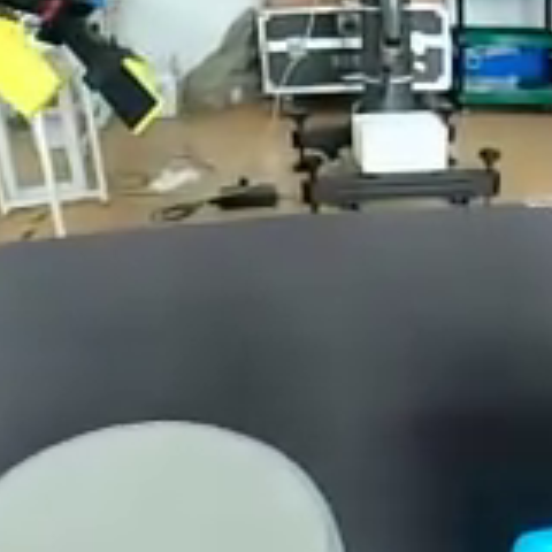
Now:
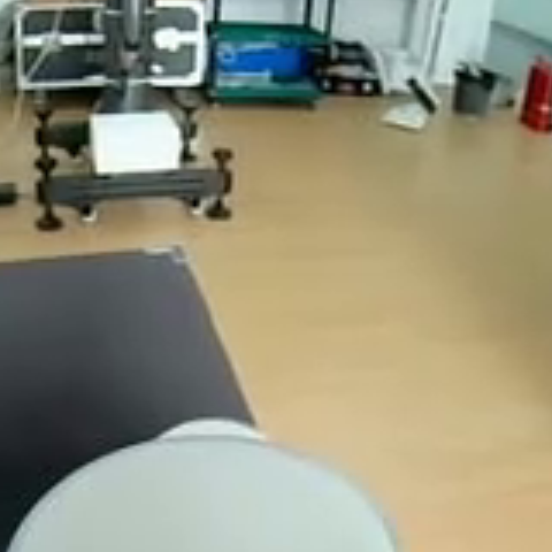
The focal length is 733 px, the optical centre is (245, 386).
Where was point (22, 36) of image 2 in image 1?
[266, 41]
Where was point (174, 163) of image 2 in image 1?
[440, 164]
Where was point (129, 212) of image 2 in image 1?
[397, 212]
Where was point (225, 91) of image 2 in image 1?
[474, 97]
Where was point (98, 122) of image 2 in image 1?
[361, 122]
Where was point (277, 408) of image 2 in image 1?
out of view
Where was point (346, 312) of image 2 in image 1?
out of view
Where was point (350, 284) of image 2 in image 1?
out of view
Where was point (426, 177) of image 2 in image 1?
out of view
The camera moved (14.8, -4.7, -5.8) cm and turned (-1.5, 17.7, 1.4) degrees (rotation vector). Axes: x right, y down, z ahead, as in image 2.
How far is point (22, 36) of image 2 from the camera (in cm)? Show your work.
In image 1: (266, 41)
Lens distortion: too large to triangulate
Depth by eye ≈ 311.6 cm
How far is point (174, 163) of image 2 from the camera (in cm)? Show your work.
In image 1: (440, 164)
Lens distortion: too large to triangulate
Depth by eye ≈ 244.2 cm
